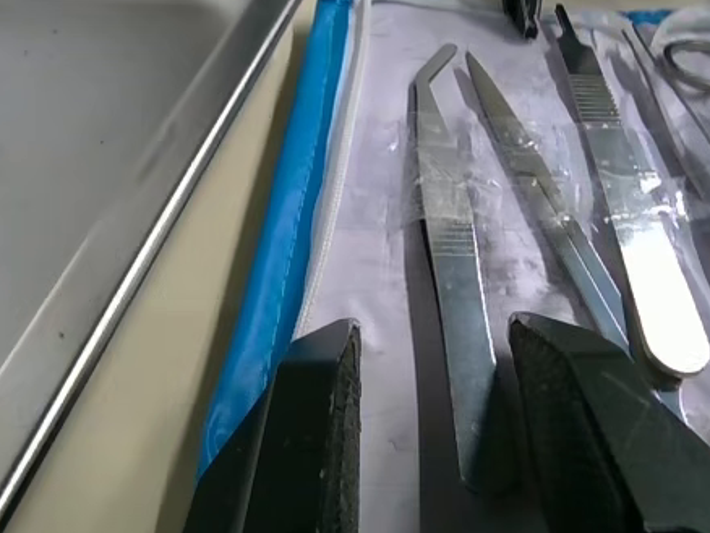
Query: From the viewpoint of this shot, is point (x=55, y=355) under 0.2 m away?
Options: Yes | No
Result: Yes
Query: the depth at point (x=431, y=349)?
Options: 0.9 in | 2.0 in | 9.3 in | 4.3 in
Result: 4.3 in
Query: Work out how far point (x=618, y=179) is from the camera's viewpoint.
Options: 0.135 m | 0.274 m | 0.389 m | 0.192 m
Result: 0.135 m
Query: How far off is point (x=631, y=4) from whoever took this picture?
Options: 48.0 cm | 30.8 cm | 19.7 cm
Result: 19.7 cm
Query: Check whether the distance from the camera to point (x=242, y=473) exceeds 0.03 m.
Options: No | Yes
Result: Yes
